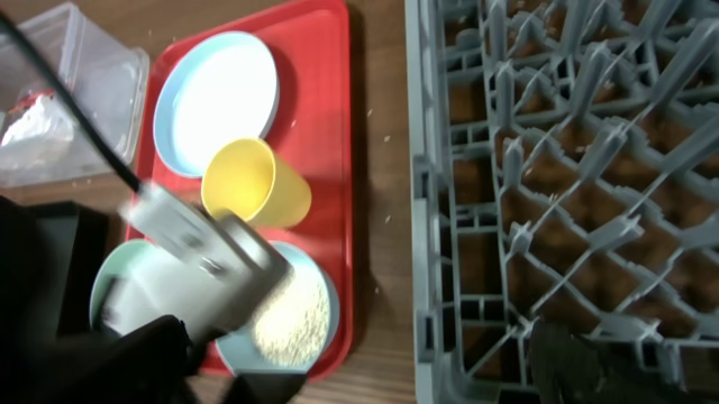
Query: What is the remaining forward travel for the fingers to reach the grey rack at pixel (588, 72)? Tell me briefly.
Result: About 0.169 meters.
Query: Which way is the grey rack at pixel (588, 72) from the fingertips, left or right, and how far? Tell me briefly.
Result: Something like 0.145 meters to the right.
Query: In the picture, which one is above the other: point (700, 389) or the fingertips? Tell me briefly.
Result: The fingertips appear above point (700, 389) in the picture.
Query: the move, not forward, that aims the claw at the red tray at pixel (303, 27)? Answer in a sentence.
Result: 0.064 meters to the left and 0.080 meters up should do it.
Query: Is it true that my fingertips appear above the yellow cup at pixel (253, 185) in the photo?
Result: No.
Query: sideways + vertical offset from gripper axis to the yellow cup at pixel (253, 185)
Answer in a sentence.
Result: The in-plane displacement from the gripper axis to the yellow cup at pixel (253, 185) amounts to 0.099 meters to the left and 0.060 meters down.
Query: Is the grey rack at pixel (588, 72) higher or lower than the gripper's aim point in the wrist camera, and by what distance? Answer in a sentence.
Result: I'd say 0.051 meters up.
